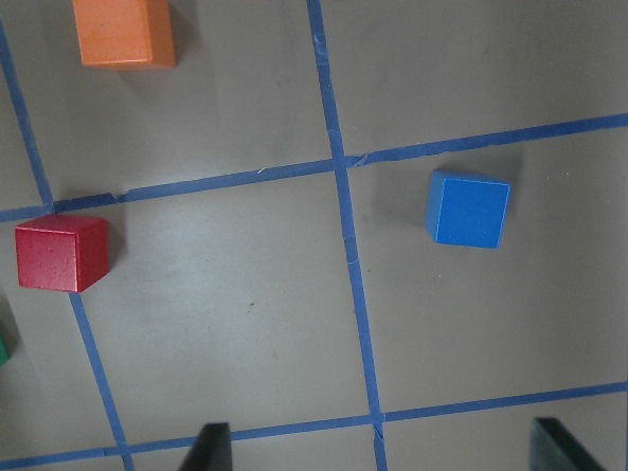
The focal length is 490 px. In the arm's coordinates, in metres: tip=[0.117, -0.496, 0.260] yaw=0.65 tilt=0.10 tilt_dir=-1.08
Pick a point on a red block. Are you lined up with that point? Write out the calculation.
Red block: pixel (61, 249)
Going straight down, the gripper lands at: (360, 258)
Gap right in the image ~ -0.224 m
Gap up in the image ~ 0.024 m
Image right, in the arm's axes = (cos(yaw), sin(yaw)) = (cos(0.65), sin(0.65)) = (0.796, 0.605)
Image up, in the arm's axes = (-sin(yaw), cos(yaw)) = (-0.605, 0.796)
Move = gap right * image right + gap up * image up = -0.224 * (0.796, 0.605) + 0.024 * (-0.605, 0.796) = (-0.193, -0.116) m
New position = tip + move = (0.117, -0.496) + (-0.193, -0.116) = (-0.076, -0.612) m
Length of the move = sqrt((-0.193)**2 + (-0.116)**2) = 0.225 m
Lined up (within 0.02 m)? 0.225 >= 0.02, so no
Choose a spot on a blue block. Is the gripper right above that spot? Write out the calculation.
Blue block: pixel (467, 203)
Going straight down, the gripper lands at: (360, 258)
Gap right in the image ~ 0.077 m
Gap up in the image ~ 0.050 m
Image right, in the arm's axes = (cos(yaw), sin(yaw)) = (cos(0.65), sin(0.65)) = (0.796, 0.605)
Image up, in the arm's axes = (-sin(yaw), cos(yaw)) = (-0.605, 0.796)
Move = gap right * image right + gap up * image up = 0.077 * (0.796, 0.605) + 0.050 * (-0.605, 0.796) = (0.031, 0.086) m
New position = tip + move = (0.117, -0.496) + (0.031, 0.086) = (0.148, -0.410) m
Length of the move = sqrt(0.031**2 + 0.086**2) = 0.091 m
Lined up (within 0.02 m)? 0.091 >= 0.02, so no
